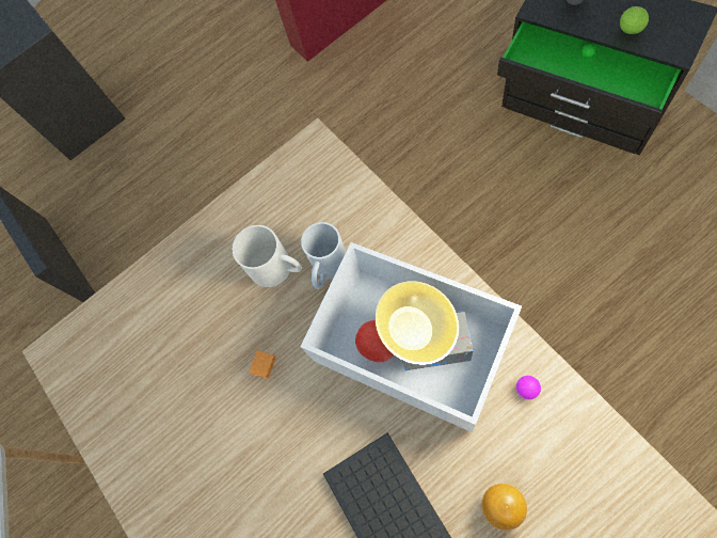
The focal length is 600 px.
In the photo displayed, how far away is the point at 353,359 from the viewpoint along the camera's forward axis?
1085mm

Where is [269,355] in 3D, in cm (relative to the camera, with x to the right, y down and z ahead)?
(-16.3, 15.9, 109.2)

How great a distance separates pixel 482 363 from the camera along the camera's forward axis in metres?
1.05

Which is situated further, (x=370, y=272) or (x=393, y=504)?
(x=370, y=272)

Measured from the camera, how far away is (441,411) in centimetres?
94.5

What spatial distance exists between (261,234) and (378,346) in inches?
12.24

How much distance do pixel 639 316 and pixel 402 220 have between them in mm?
1175

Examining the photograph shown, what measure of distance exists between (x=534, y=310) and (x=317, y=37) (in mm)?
1377

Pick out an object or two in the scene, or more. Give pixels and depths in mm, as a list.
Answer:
- bowl (416,322): 1002 mm
- mug (259,252): 1182 mm
- ball (528,388): 995 mm

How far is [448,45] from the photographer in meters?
2.44

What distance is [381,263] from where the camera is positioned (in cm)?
104.3

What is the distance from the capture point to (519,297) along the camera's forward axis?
6.721ft

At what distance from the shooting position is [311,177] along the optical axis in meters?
1.23

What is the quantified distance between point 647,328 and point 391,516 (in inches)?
52.34

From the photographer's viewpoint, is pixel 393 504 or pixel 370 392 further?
pixel 370 392

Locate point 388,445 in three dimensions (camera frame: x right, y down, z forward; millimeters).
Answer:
(51, 297, 1012)

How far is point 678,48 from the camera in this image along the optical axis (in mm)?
1768
